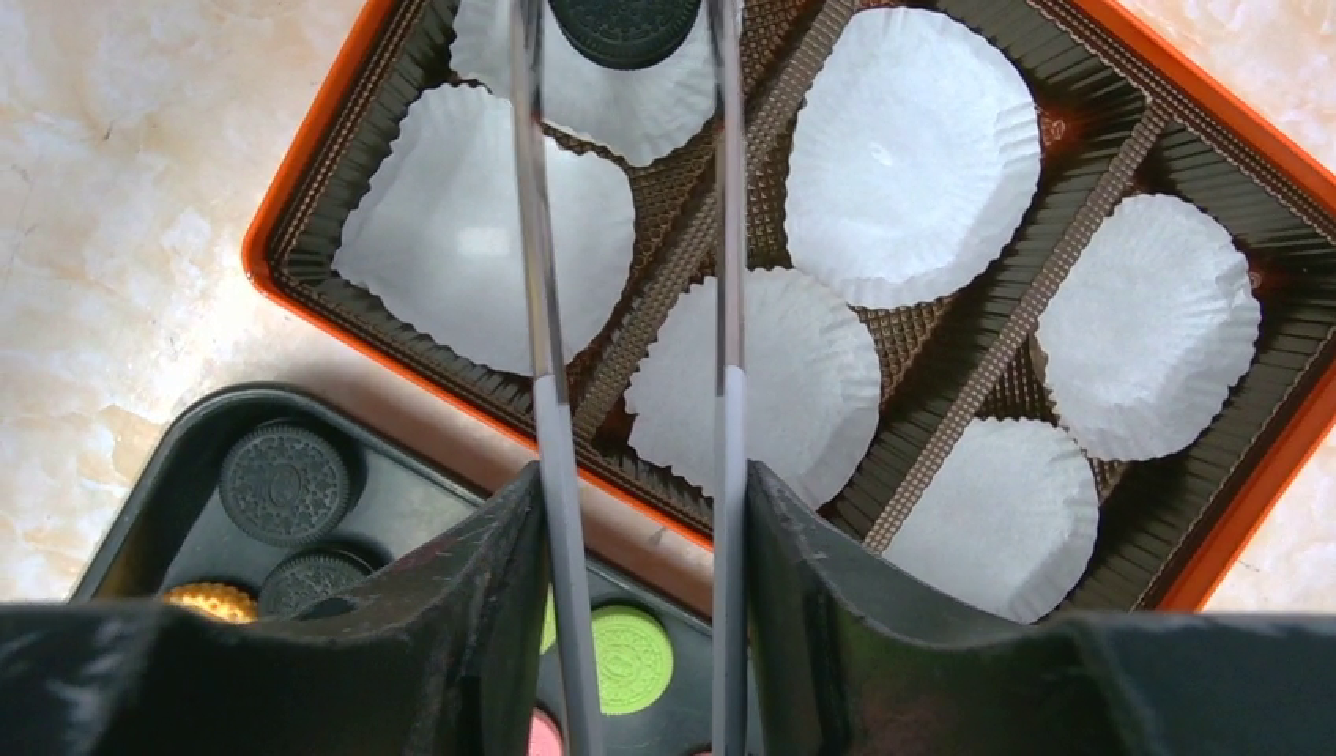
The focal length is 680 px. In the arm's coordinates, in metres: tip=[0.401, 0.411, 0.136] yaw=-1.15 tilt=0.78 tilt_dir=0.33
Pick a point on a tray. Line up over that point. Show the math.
Tray: pixel (1147, 129)
Going straight down, the gripper lands at: (631, 418)
Gap right in the picture: about 0.163 m
Gap up in the picture: about 0.096 m
Picture right, in the arm's axes = (cos(yaw), sin(yaw)) = (cos(-1.15), sin(-1.15)) = (0.408, -0.913)
Picture up, in the arm's axes = (-sin(yaw), cos(yaw)) = (0.913, 0.408)
Move = gap right * picture right + gap up * picture up = 0.163 * (0.408, -0.913) + 0.096 * (0.913, 0.408) = (0.154, -0.110) m
Goal = tip + move = (0.401, 0.411) + (0.154, -0.110) = (0.555, 0.301) m
Length of the move = sqrt(0.154^2 + (-0.110)^2) = 0.189 m
Lined up to begin with (within 0.02 m)? 0.189 >= 0.02, so no
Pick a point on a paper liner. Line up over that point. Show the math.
Paper liner: pixel (916, 137)
Going straight down, the gripper lands at: (631, 418)
Gap right in the picture: about 0.103 m
Gap up in the picture: about 0.100 m
Picture right, in the arm's axes = (cos(yaw), sin(yaw)) = (cos(-1.15), sin(-1.15)) = (0.408, -0.913)
Picture up, in the arm's axes = (-sin(yaw), cos(yaw)) = (0.913, 0.408)
Move = gap right * picture right + gap up * picture up = 0.103 * (0.408, -0.913) + 0.100 * (0.913, 0.408) = (0.133, -0.053) m
Goal = tip + move = (0.401, 0.411) + (0.133, -0.053) = (0.534, 0.358) m
Length of the move = sqrt(0.133^2 + (-0.053)^2) = 0.143 m
Lined up to begin with (within 0.02 m)? 0.143 >= 0.02, so no
